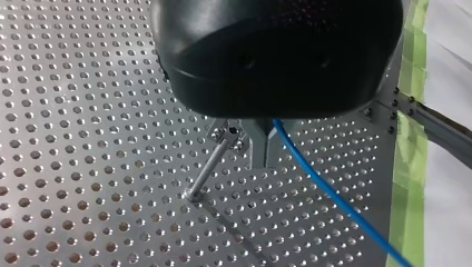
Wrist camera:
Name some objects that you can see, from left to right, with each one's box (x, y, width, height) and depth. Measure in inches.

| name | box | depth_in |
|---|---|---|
| silver metal rod | [185, 139, 44, 62] | 12.9 |
| green tape | [390, 0, 39, 267] | 16.3 |

